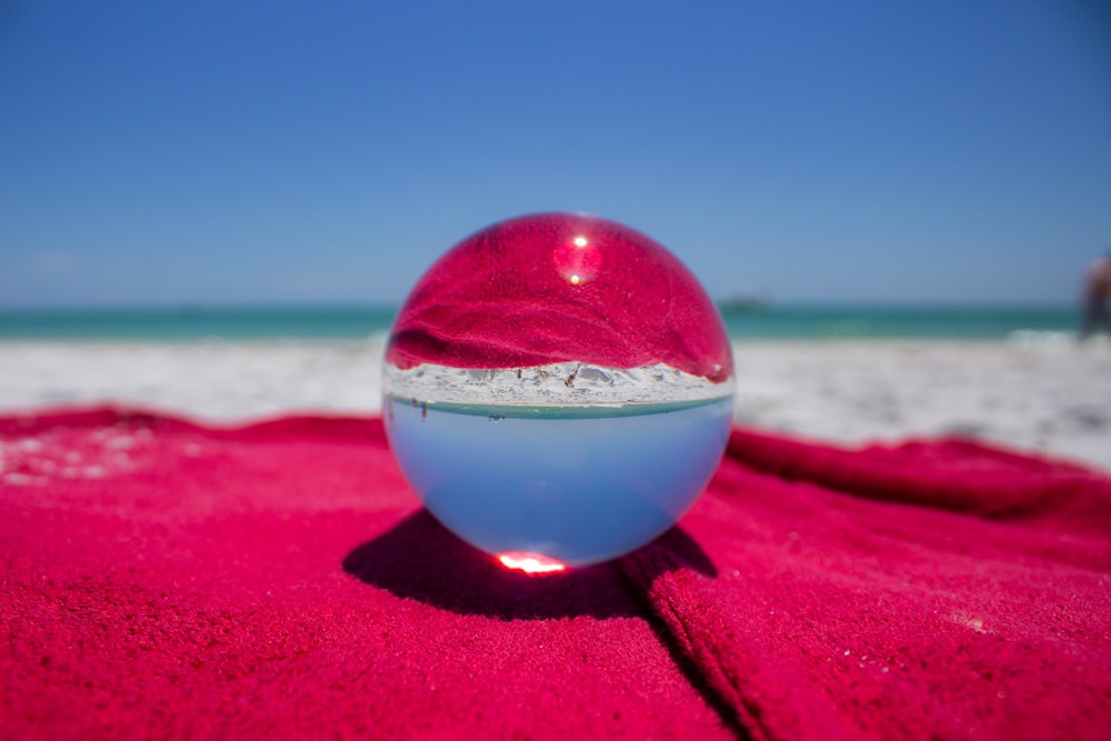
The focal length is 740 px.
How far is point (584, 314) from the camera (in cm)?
16.1
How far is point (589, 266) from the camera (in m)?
0.17
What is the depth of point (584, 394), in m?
0.16
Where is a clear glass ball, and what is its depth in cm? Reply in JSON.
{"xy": [559, 390], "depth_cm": 15.6}
